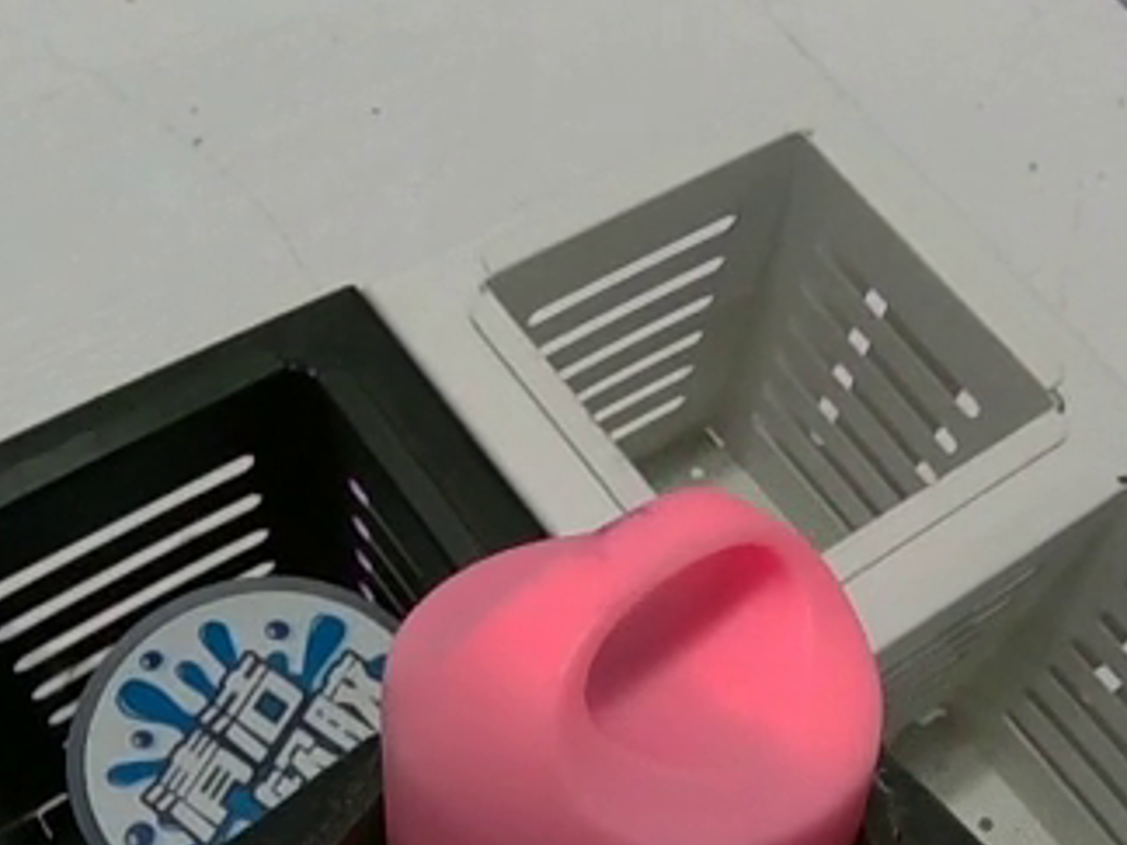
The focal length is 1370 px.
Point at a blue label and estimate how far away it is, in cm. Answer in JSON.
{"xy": [231, 763], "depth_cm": 22.7}
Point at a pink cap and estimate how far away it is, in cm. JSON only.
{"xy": [631, 780], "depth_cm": 11.1}
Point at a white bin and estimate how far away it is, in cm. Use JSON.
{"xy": [770, 328], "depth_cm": 30.8}
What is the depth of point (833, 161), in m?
0.261
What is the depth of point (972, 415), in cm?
26.6
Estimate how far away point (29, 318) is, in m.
0.368
